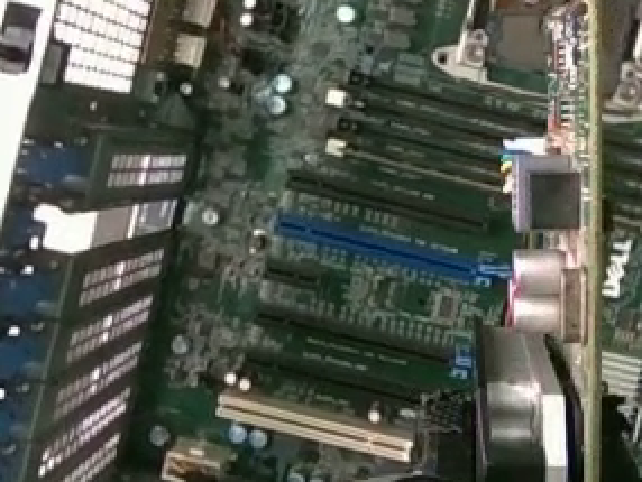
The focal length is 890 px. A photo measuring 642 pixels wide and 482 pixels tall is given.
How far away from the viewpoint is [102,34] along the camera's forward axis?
32.5 centimetres

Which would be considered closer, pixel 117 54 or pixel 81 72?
pixel 81 72

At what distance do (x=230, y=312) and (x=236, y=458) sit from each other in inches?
2.57

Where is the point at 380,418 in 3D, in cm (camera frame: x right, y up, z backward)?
(2.7, -7.8, -40.1)

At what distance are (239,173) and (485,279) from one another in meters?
0.118

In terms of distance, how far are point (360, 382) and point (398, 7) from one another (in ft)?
0.542

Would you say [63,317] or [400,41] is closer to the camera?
[63,317]

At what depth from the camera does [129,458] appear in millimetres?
421

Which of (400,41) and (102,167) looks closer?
(102,167)

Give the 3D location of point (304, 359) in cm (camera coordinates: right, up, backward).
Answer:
(-0.6, -5.2, -40.4)

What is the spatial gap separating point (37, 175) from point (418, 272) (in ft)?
0.567

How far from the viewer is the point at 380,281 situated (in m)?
0.396

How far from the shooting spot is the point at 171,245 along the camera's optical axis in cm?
40.5

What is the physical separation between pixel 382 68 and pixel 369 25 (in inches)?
0.77

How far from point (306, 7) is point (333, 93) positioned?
4.5cm

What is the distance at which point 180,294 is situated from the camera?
41.1 cm

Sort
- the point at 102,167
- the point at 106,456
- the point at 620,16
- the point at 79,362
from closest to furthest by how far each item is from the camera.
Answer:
1. the point at 102,167
2. the point at 79,362
3. the point at 620,16
4. the point at 106,456

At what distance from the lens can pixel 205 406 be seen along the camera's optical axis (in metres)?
0.413

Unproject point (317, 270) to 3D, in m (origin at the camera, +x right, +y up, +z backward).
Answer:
(0.000, -0.012, -0.398)

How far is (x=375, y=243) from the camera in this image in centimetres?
38.8

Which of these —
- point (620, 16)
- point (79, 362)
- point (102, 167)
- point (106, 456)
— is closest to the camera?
point (102, 167)

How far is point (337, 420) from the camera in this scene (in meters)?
0.395

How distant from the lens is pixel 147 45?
365 millimetres
